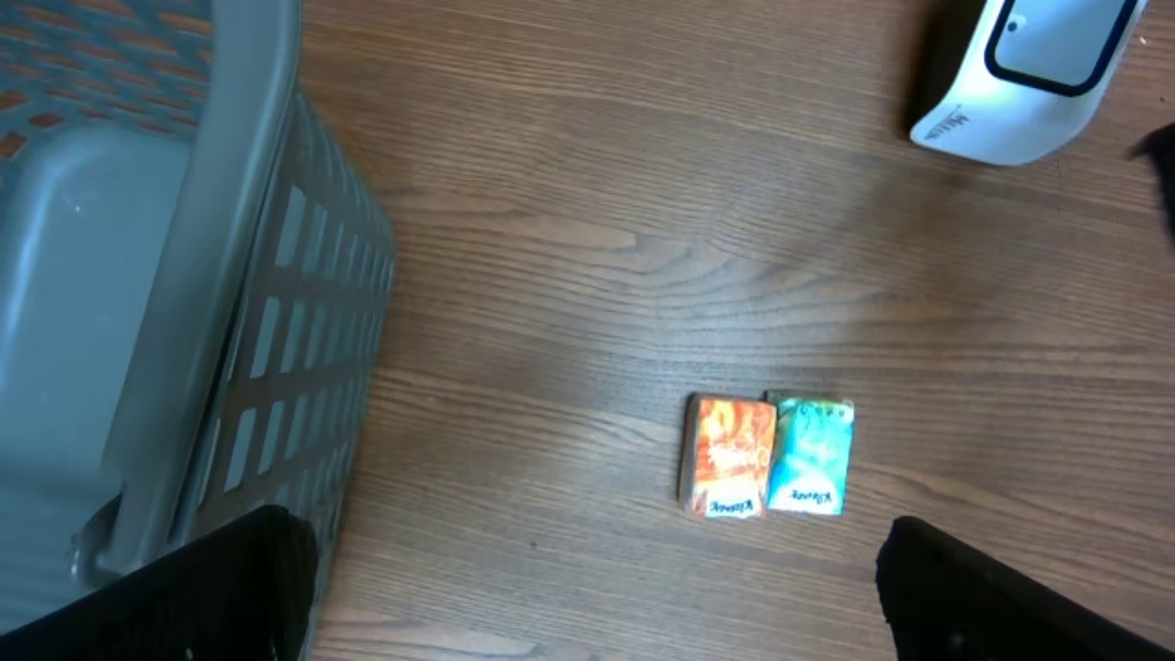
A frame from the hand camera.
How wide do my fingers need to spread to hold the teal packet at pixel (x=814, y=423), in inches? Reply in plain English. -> A grasp on the teal packet at pixel (x=814, y=423) requires a jaw opening of about 1.8 in.
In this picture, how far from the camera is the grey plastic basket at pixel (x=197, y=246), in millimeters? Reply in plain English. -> The z-distance from the camera to the grey plastic basket at pixel (x=197, y=246) is 115 mm.
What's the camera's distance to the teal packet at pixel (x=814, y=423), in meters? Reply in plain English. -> The depth of the teal packet at pixel (x=814, y=423) is 0.377 m.
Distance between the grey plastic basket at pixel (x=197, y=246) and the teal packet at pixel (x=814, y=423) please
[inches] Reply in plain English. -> Straight-line distance, the grey plastic basket at pixel (x=197, y=246) to the teal packet at pixel (x=814, y=423): 13.7 in.
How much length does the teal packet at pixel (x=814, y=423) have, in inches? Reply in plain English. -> Taking its longest dimension, the teal packet at pixel (x=814, y=423) measures about 2.8 in.
